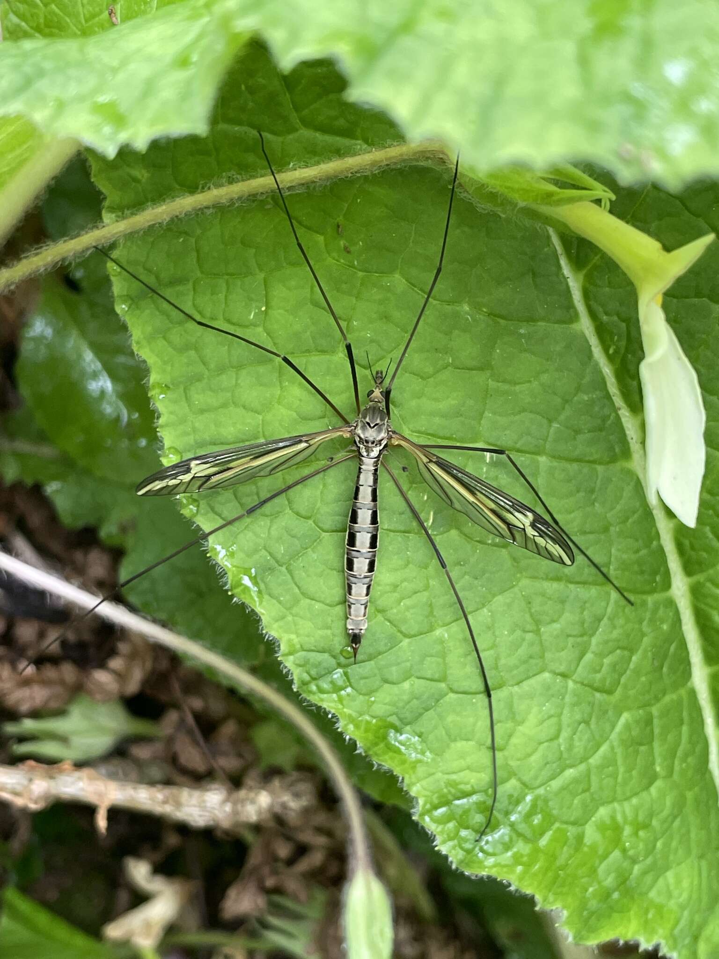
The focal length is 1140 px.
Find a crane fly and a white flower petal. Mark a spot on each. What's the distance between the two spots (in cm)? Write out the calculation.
Crane fly: pixel (369, 469), depth ≈ 10.0 cm
White flower petal: pixel (672, 418), depth ≈ 8.7 cm
Difference across the image ≈ 2.3 cm
Depth difference = 10.0 - 8.7 = 1.3 cm
Distance = √(difference across the image² + depth difference²) = √(2.3² + 1.3²) = 2.6 cm
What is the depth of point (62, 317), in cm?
12.1
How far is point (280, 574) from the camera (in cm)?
9.6
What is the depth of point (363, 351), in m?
0.099
